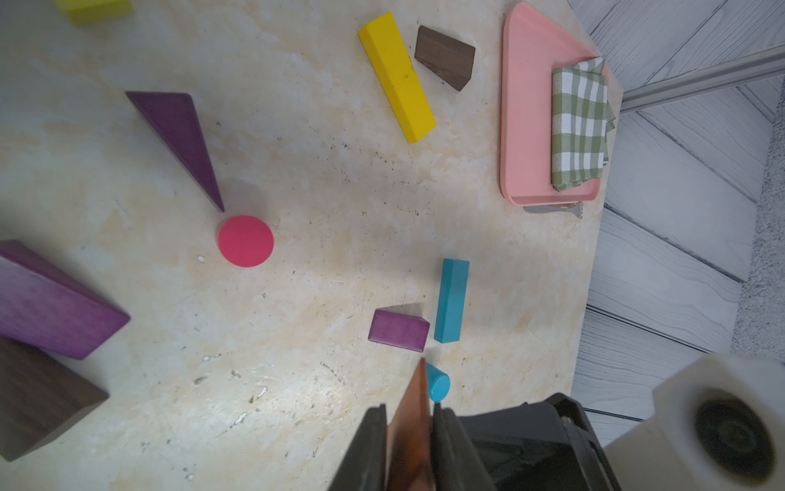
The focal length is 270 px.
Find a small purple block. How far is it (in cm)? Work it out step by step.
Location: (396, 329)
Opposite edges: (371, 324), (427, 336)
Apparent span = sqrt((427 - 371)^2 + (336 - 324)^2) = 57 px
Physical span: about 6.0 cm
Distance from the camera = focal length * physical span / apparent span = 270 * 6.0 / 57 = 28.4 cm
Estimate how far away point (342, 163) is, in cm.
22.9
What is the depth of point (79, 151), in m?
0.142
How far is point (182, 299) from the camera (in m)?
0.175
